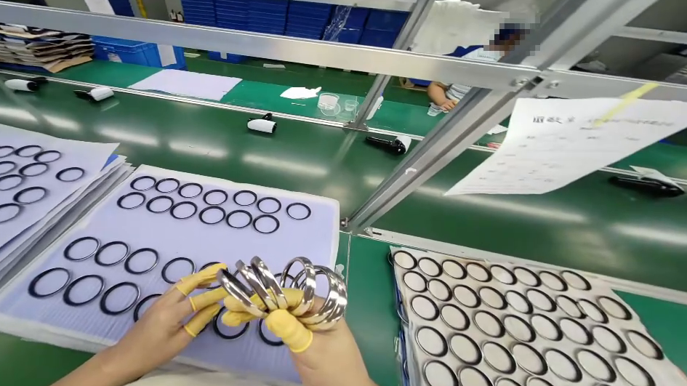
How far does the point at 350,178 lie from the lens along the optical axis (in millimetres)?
1385

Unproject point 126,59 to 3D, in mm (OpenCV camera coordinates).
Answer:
(-1406, -1170, 1062)

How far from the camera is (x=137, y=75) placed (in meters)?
1.184

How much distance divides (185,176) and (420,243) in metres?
0.663

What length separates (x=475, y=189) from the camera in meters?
0.353

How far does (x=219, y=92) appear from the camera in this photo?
999 millimetres

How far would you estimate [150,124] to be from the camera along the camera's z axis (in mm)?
1192

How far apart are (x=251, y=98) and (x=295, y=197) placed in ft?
2.991

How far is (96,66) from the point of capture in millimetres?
969

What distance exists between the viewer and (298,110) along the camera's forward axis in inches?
43.95

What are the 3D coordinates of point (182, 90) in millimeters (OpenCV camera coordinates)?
(-792, -687, 918)

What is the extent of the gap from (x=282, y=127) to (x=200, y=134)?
77.4 centimetres

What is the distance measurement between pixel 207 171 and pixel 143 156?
49.6cm

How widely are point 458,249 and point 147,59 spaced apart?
214.5 centimetres

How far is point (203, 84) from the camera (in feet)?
3.267

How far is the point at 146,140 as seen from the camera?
3.961ft

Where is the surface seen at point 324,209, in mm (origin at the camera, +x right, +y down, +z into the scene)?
(-47, 48, 540)
